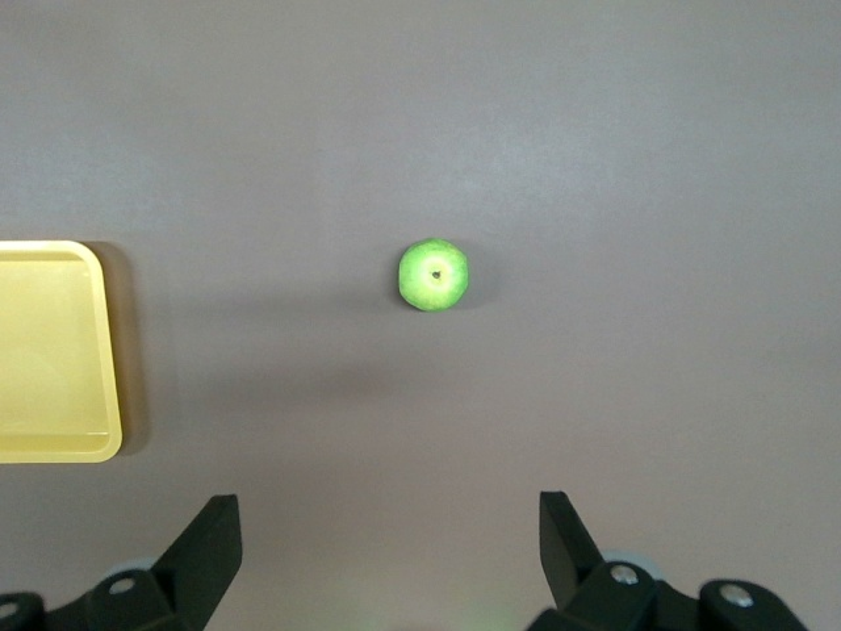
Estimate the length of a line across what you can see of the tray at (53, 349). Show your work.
Physical size ~ 26.6 cm
Opposite edges: (61, 241), (61, 462)
Size in the image = 462 - 241 = 221 px
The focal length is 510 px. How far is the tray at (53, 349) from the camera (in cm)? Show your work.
Distance from the camera = focal length * physical size / size in the image = 510 * 26.6 / 221 = 61.4 cm
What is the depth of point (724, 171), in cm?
56.2
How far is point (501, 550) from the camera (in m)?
0.653
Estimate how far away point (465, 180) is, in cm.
56.8
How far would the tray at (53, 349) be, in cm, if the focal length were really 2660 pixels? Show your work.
Distance from the camera = focal length * physical size / size in the image = 2660 * 26.6 / 221 = 320.2 cm
